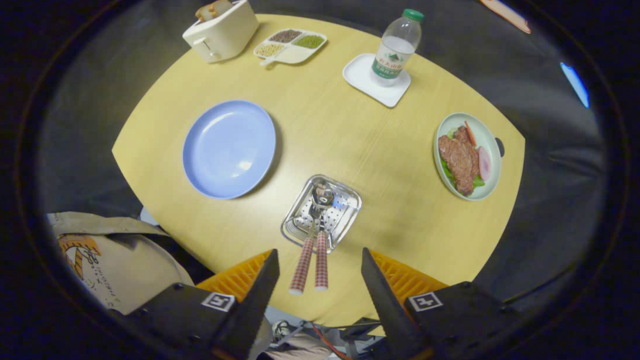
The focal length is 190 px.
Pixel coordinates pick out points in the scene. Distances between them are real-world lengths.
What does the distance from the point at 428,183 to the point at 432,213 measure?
6.9 centimetres

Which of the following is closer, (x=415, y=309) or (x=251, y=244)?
(x=415, y=309)

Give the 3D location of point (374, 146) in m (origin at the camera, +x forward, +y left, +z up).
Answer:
(0.345, -0.102, 0.071)

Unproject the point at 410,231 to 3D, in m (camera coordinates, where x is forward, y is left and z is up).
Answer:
(0.325, -0.171, -0.112)

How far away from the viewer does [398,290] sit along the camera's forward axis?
0.083 meters

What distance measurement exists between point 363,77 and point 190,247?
59.0 cm

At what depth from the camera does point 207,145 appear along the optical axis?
13.78 inches

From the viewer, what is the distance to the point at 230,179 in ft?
1.131

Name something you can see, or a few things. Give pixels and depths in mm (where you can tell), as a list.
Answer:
- smooth pale-wood table (370,135): 347 mm
- boxy cream toaster (221,31)
- fork (306,254)
- white square tray (375,81): 345 mm

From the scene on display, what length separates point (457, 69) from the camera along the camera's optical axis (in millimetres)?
363

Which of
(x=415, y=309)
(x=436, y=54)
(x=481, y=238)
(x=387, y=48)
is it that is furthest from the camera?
(x=436, y=54)

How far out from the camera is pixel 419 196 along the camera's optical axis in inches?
12.96

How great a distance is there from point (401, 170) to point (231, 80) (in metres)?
0.455

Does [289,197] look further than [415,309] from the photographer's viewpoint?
Yes

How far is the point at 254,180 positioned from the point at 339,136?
0.593ft

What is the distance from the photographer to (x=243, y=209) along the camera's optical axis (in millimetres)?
347

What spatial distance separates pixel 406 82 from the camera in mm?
345

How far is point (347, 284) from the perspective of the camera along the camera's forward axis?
322 millimetres
